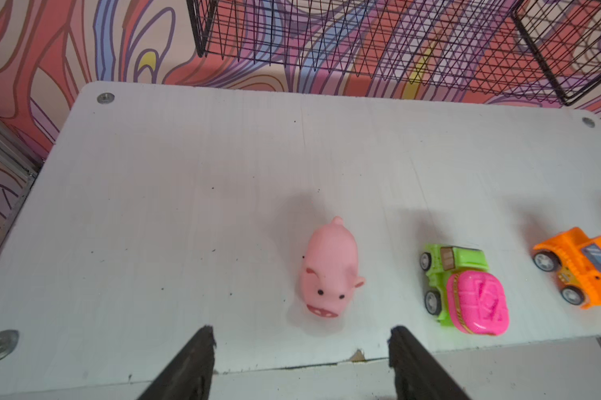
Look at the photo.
Measured sideways from the fingers, the position of the pink pig at (329, 271) is 1.4 cm to the right.
